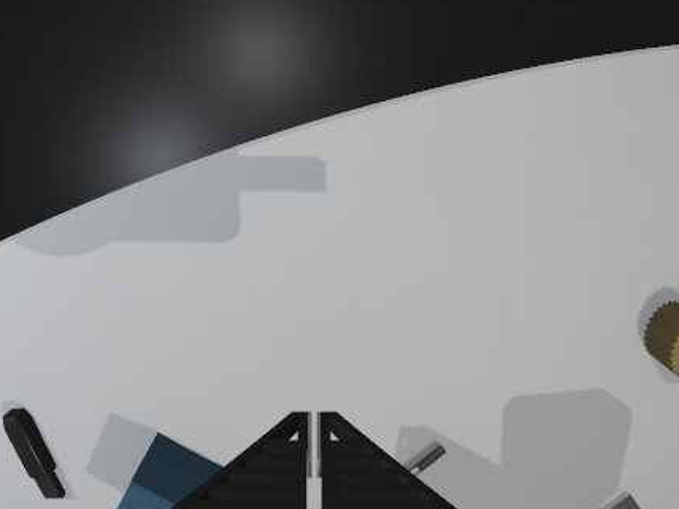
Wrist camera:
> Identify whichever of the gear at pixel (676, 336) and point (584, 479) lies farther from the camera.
Point (584, 479)
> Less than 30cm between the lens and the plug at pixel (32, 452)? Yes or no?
Yes
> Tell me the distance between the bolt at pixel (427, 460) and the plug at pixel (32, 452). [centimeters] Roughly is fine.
Approximately 20cm
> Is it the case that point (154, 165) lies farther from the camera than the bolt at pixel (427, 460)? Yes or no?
Yes
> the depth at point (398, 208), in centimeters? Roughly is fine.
Approximately 18cm
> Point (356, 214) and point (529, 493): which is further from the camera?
Point (529, 493)
